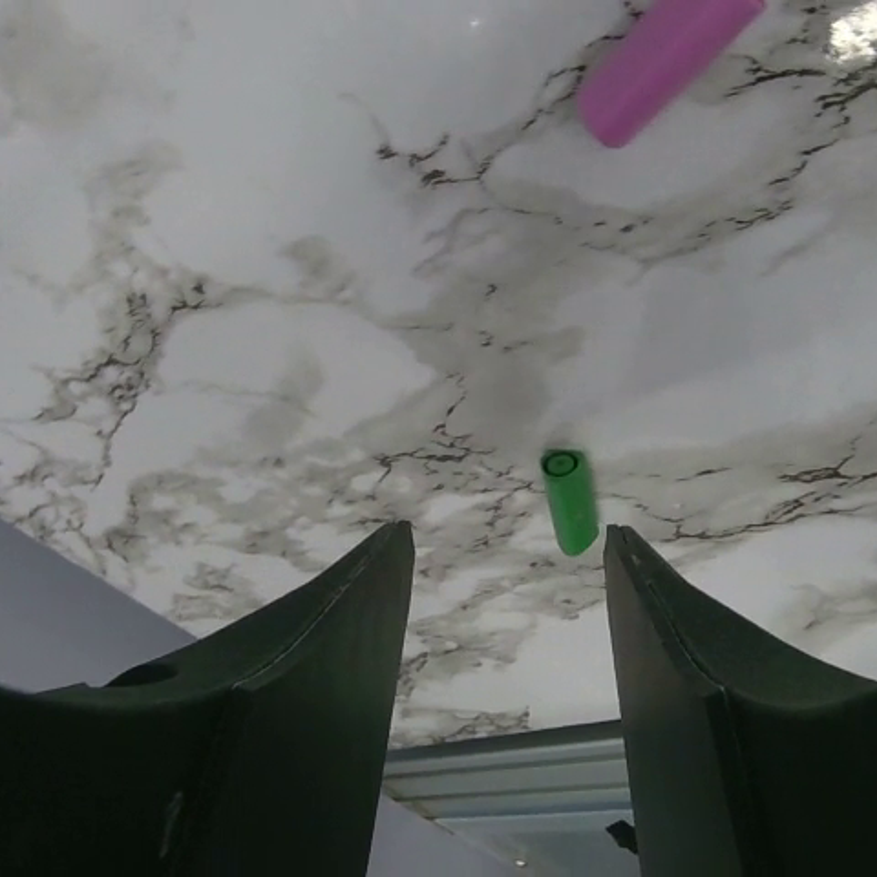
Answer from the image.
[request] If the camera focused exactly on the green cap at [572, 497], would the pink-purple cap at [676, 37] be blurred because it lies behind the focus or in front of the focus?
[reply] in front of the focus
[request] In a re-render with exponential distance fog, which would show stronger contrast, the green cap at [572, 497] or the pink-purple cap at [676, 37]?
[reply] the pink-purple cap
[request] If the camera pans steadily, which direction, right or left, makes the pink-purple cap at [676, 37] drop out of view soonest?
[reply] left
